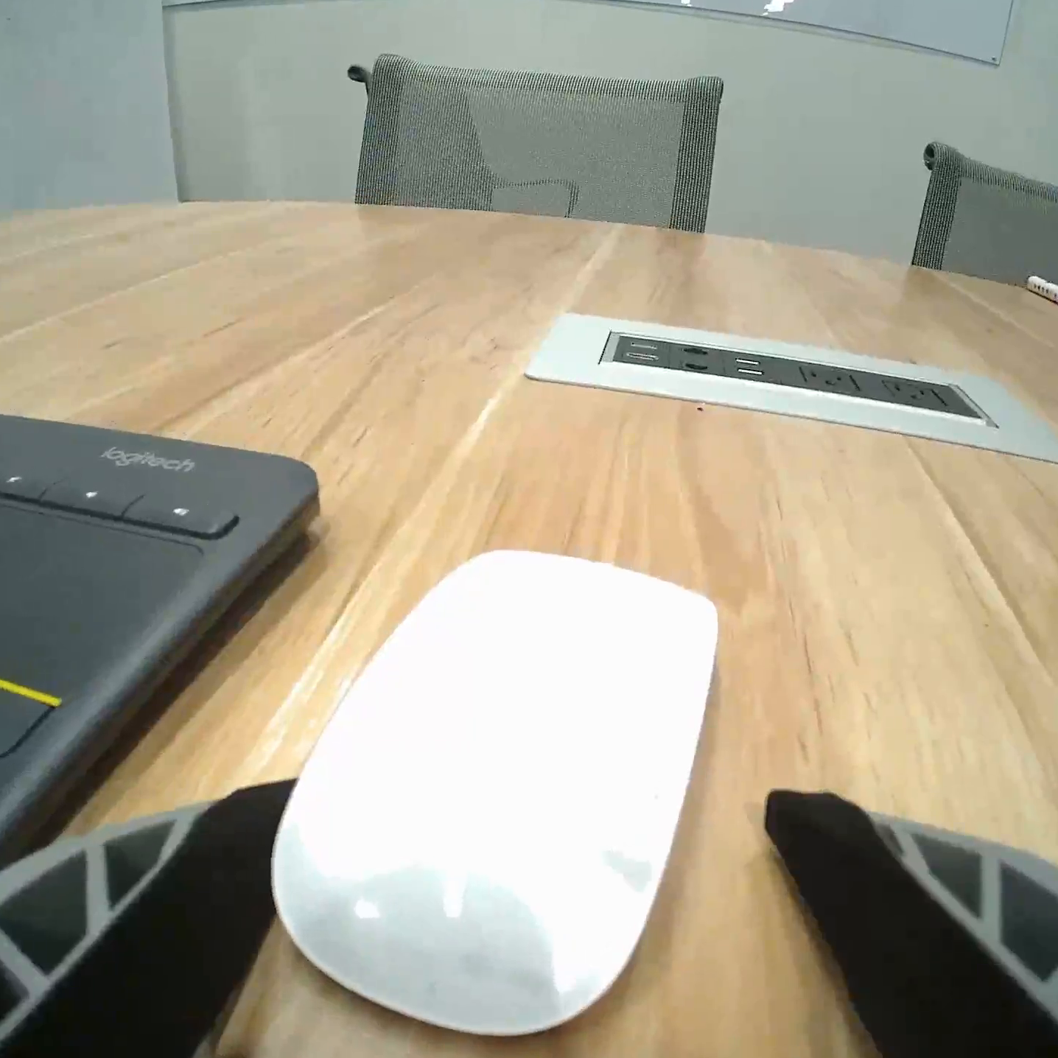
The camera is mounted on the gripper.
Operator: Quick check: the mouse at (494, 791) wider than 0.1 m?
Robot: No.
